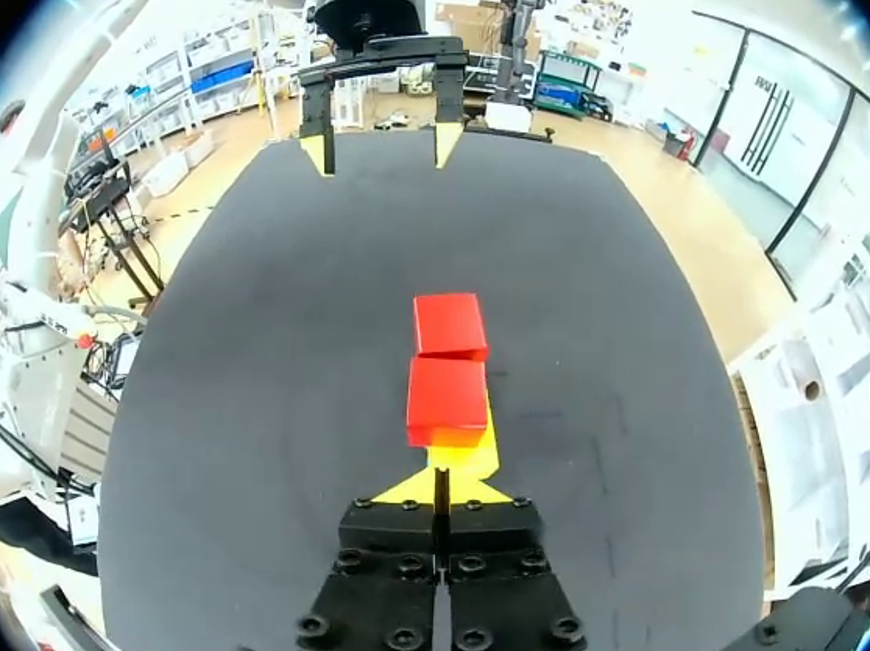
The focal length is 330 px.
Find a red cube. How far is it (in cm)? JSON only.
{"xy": [449, 330], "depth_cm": 14.1}
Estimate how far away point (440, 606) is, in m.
0.169
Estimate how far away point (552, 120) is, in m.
2.738
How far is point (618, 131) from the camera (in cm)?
294.3
